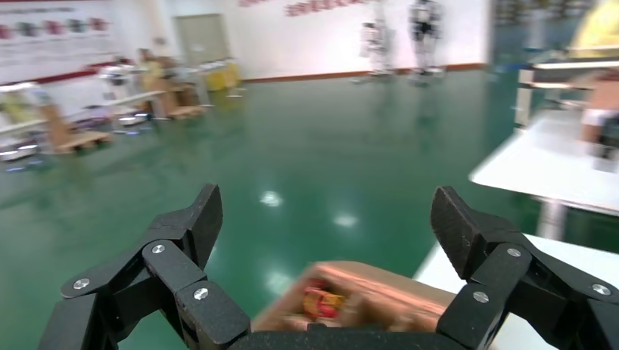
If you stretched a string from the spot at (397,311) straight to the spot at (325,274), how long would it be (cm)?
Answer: 14 cm
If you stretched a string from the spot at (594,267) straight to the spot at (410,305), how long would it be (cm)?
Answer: 63 cm
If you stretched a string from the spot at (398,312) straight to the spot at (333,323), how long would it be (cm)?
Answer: 10 cm
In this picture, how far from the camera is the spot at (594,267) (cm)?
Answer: 79 cm
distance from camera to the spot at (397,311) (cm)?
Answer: 49 cm
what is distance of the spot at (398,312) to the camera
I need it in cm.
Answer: 49 cm
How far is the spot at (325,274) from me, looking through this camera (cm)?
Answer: 57 cm
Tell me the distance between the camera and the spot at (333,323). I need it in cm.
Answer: 49 cm
